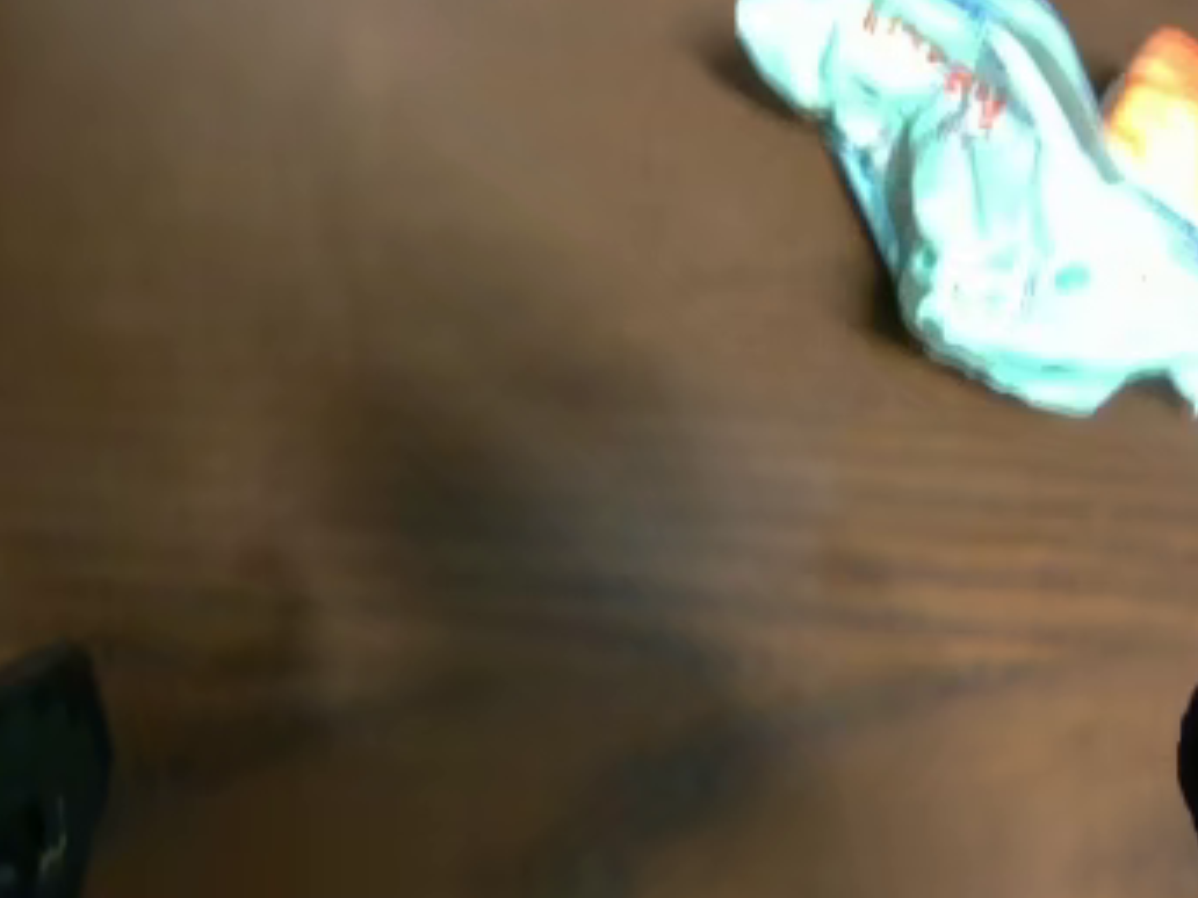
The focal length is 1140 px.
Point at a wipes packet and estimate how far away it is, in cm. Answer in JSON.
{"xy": [907, 46], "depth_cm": 23.4}
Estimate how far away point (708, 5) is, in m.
0.283
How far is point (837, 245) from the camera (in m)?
0.250
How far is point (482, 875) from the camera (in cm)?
17.5
